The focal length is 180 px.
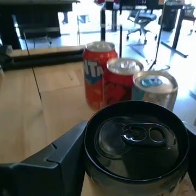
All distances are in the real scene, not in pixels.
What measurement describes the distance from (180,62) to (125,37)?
4.644 ft

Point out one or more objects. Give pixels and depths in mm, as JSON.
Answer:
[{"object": "black can", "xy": [133, 142], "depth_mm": 81}]

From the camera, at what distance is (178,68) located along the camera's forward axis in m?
2.542

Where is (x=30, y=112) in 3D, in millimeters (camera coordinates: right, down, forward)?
(-156, 35, 437)

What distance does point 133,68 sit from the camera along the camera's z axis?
243 mm

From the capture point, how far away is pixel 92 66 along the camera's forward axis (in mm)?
310

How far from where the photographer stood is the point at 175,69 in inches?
98.18

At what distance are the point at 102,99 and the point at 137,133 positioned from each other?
0.865ft

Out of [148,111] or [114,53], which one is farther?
[114,53]

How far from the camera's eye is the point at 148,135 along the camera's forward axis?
3.30 inches

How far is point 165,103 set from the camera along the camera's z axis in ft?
0.579

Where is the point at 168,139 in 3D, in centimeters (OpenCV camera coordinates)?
(3.4, 2.0, 8.2)

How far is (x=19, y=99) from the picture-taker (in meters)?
0.479

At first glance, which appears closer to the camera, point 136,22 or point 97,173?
point 97,173

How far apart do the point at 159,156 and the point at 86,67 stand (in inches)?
10.20

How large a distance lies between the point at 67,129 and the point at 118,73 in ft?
0.496

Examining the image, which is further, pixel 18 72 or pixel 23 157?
pixel 18 72

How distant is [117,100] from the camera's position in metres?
0.249
